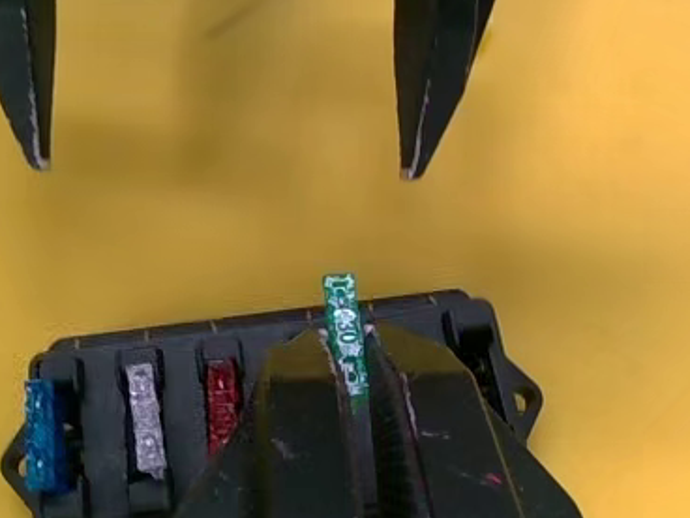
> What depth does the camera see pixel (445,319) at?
Looks like 0.136 meters.
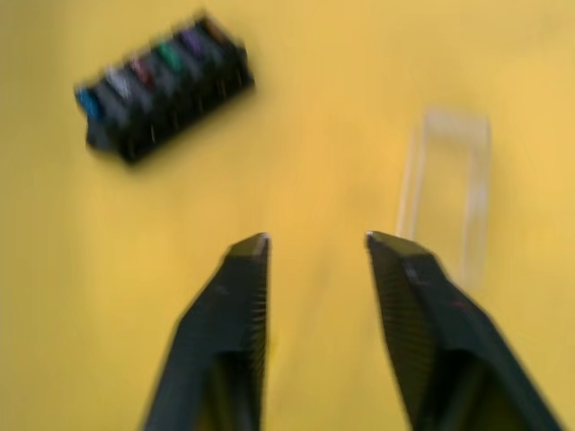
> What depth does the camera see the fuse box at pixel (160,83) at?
Looks like 0.185 meters.
